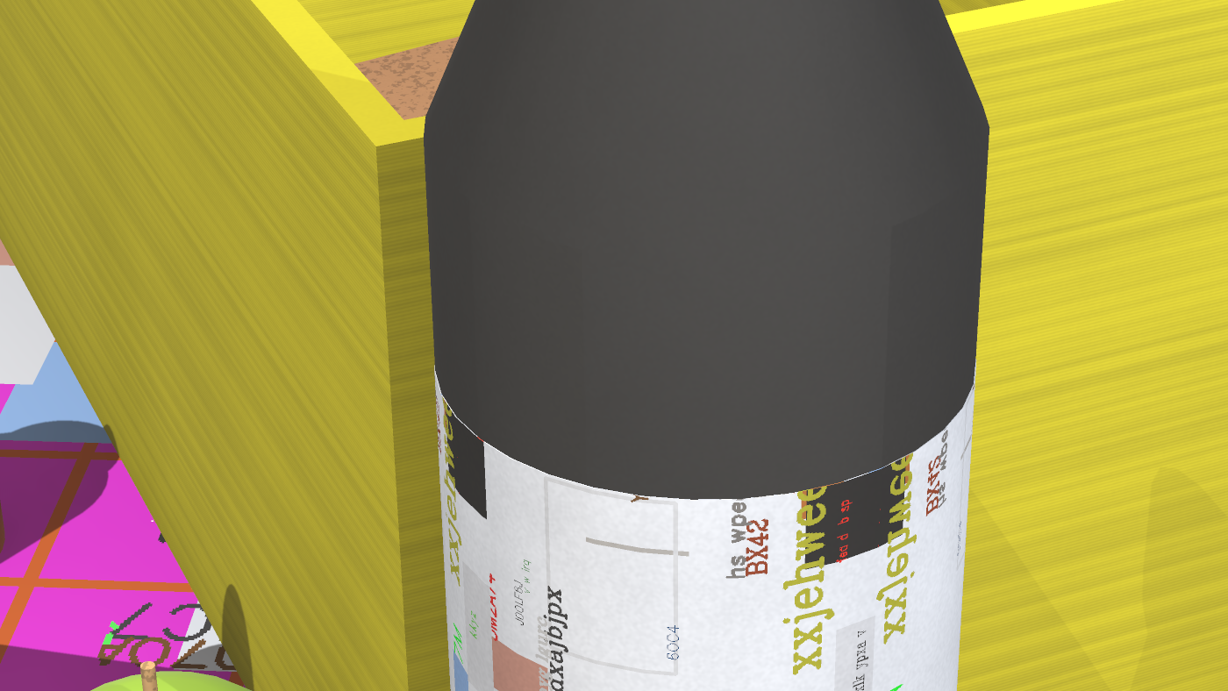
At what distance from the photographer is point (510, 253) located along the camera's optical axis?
35.8cm

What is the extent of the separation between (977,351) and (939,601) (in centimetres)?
9.1

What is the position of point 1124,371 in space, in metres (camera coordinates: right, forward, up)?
(0.089, 0.493, -0.005)

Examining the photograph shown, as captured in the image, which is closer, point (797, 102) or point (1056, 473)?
point (797, 102)

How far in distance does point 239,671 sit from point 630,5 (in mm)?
273

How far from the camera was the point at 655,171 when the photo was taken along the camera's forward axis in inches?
13.64

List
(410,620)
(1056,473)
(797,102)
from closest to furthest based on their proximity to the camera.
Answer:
(797,102)
(410,620)
(1056,473)

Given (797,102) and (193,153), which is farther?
(193,153)

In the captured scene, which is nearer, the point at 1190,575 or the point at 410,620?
the point at 410,620

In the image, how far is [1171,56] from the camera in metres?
0.465

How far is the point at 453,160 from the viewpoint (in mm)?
364

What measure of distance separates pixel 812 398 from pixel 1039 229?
0.122m

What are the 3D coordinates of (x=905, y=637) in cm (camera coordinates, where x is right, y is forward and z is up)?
(4.0, 38.9, -4.0)

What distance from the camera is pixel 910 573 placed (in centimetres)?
38.4

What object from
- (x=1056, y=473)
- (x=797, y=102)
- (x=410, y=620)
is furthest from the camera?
(x=1056, y=473)

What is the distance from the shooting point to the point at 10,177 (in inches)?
28.38

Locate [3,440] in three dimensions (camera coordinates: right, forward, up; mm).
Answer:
(-144, 667, -23)

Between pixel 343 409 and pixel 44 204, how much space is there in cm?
24.5

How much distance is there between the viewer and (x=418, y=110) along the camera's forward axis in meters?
0.766

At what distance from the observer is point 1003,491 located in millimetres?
494

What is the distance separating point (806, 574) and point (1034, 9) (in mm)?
123

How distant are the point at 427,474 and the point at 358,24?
40.0cm

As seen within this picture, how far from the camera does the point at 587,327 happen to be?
1.168ft
